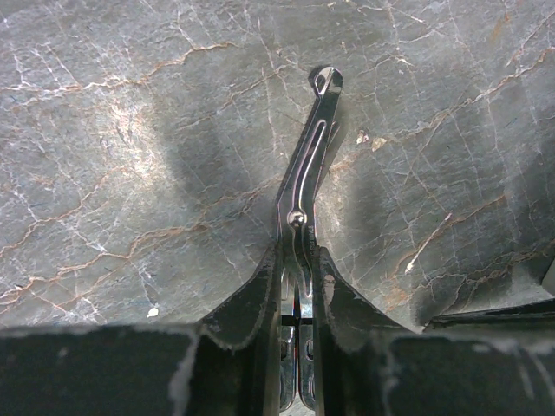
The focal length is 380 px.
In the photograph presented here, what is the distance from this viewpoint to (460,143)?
15.0cm

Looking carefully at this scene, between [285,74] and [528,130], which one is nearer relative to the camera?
[285,74]

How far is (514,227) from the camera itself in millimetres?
169

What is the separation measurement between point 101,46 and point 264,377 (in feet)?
0.356

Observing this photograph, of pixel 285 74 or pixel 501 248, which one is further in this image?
pixel 501 248

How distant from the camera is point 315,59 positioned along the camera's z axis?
13.0cm

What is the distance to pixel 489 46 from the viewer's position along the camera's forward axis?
0.455ft

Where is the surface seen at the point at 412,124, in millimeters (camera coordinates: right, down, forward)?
(53, -33, 144)

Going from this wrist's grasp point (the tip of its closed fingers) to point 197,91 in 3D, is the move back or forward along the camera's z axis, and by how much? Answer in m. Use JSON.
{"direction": "back", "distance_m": 0.021}

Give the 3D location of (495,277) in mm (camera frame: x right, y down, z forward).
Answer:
(108, 35, 177)

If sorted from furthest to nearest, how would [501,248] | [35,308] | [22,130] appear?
1. [501,248]
2. [35,308]
3. [22,130]

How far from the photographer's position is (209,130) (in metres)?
0.132

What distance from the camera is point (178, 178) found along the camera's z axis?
0.136 meters

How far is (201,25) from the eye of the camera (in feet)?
0.398

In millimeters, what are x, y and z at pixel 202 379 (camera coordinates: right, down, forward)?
(-8, 19, 41)

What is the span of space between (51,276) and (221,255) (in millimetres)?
61

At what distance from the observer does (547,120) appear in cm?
15.4

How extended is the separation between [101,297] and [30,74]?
80 millimetres

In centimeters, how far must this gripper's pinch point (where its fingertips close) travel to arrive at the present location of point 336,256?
1.9

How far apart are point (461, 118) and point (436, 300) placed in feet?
0.282

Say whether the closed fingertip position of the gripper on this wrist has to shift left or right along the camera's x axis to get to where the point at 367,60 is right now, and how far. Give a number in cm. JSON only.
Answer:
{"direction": "right", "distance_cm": 2.4}

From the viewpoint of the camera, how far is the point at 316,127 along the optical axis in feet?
0.449

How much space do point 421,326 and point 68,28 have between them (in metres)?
0.185

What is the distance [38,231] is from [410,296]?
15.3cm

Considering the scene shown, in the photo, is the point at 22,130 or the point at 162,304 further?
the point at 162,304

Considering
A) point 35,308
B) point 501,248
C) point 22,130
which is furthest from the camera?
point 501,248

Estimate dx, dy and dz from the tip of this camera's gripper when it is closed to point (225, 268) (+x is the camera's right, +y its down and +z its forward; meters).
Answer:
(-0.028, 0.005, 0.002)
